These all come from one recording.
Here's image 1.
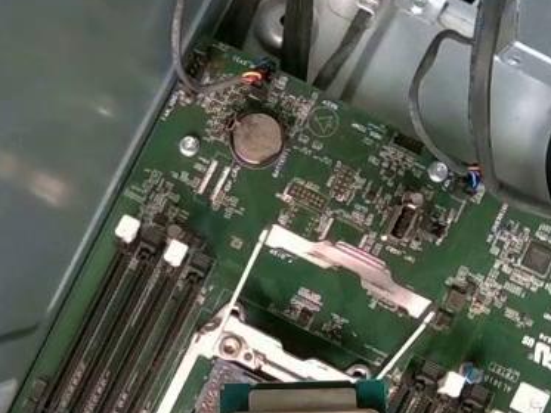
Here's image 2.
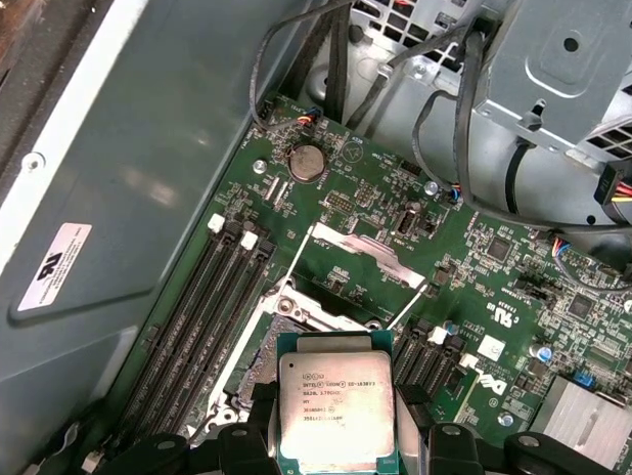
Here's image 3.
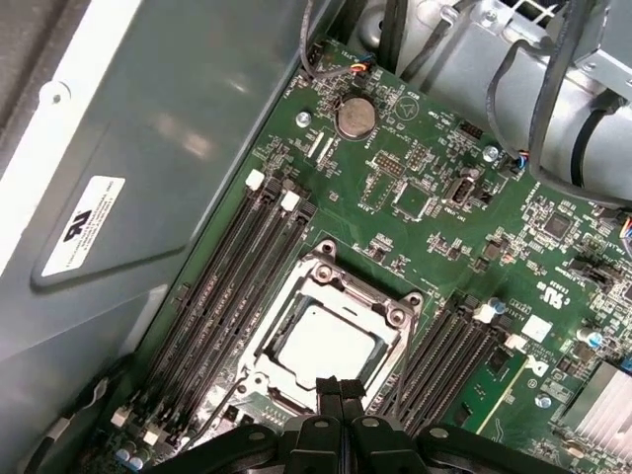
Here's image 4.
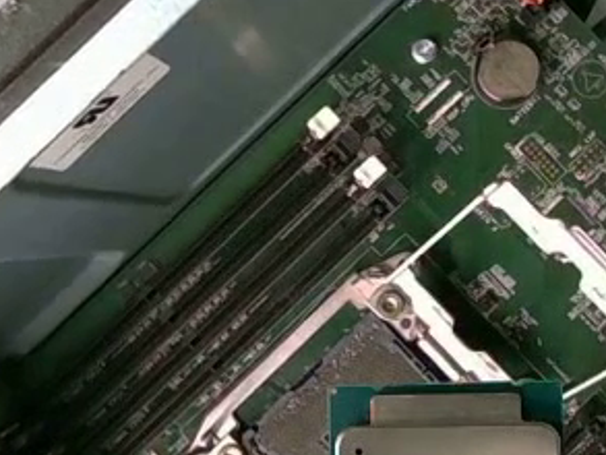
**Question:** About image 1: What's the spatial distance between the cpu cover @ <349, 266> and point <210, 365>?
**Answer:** 6.8cm

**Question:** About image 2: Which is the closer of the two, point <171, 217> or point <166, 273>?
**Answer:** Point <171, 217>

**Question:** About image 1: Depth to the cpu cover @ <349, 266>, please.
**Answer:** 23.3cm

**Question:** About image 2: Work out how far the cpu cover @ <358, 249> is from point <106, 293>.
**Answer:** 13.2cm

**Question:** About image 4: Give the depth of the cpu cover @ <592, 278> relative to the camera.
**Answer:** 25.5cm

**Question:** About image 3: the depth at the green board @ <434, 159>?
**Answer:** 20.7cm

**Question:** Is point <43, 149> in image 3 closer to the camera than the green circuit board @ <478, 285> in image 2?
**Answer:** Yes

